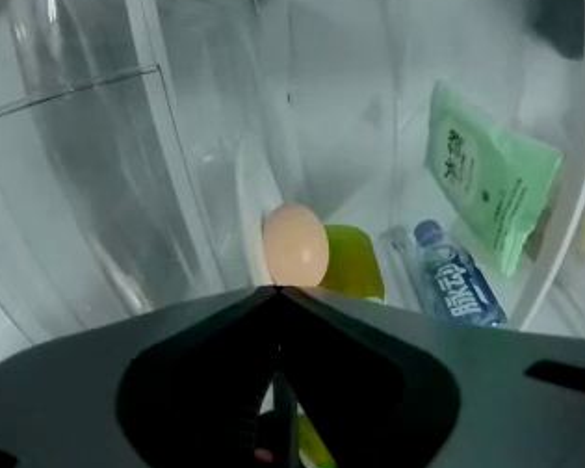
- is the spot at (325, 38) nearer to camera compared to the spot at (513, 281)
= yes
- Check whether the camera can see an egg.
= yes
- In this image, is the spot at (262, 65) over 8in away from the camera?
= yes
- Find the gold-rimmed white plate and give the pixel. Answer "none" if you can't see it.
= none
